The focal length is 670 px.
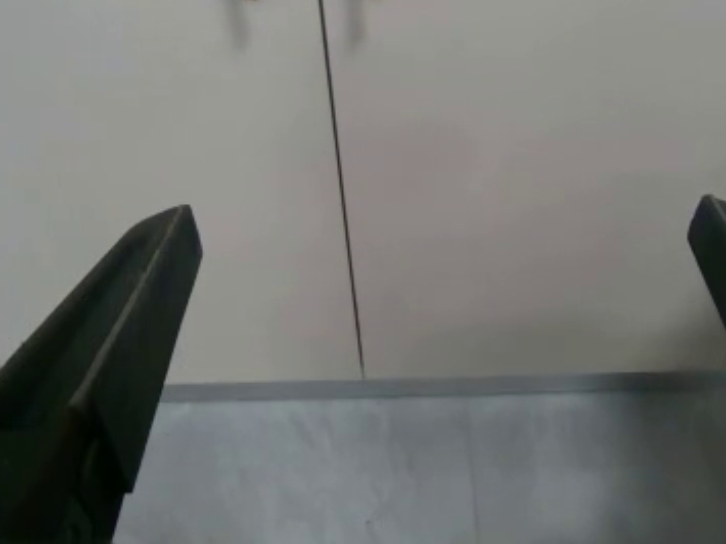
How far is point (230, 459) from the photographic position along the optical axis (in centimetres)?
77.5

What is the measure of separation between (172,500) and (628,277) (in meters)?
0.54

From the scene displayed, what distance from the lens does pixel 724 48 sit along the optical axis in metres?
0.45

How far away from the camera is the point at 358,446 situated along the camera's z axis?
776 millimetres

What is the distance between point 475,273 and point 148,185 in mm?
294

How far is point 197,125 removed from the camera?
19.75 inches

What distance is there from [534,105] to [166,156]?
286 mm

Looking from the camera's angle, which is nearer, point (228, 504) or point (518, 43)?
point (518, 43)

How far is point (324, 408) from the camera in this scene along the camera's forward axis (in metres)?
0.81

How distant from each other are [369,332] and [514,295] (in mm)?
149

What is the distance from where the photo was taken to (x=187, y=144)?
51.2cm

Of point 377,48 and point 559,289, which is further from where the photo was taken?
point 559,289

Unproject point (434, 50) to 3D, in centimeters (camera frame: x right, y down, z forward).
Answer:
(5.0, -15.5, 45.4)

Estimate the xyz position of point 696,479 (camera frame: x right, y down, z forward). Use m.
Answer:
(0.370, 0.231, 0.715)

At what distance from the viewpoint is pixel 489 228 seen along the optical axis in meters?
0.57

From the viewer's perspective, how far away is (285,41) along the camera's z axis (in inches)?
17.80

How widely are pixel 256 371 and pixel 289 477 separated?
0.14 m

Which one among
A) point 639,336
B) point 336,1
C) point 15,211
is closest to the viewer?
point 336,1

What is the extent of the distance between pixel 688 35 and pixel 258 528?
0.62 metres

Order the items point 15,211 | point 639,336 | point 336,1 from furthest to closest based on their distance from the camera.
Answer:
1. point 639,336
2. point 15,211
3. point 336,1

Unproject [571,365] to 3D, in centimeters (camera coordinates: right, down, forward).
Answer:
(22.3, 10.0, 70.0)

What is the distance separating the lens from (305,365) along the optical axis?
2.305 ft

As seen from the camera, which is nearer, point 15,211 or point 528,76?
point 528,76
